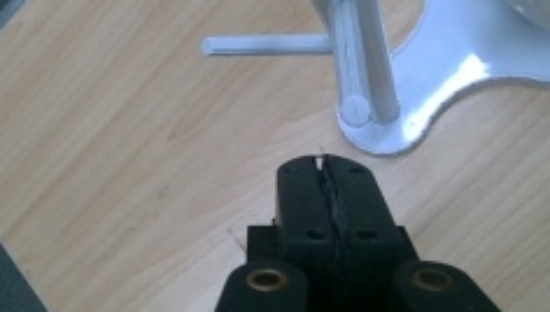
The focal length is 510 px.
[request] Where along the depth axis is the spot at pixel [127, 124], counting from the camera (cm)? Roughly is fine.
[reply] 38 cm
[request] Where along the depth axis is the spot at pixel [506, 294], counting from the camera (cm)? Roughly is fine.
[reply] 30 cm
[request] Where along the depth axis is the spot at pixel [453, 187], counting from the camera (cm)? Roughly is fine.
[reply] 31 cm
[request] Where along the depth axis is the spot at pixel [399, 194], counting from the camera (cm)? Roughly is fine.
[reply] 32 cm
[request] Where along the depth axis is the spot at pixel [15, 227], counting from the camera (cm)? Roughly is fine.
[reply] 40 cm
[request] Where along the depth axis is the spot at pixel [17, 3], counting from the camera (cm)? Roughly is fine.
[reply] 119 cm
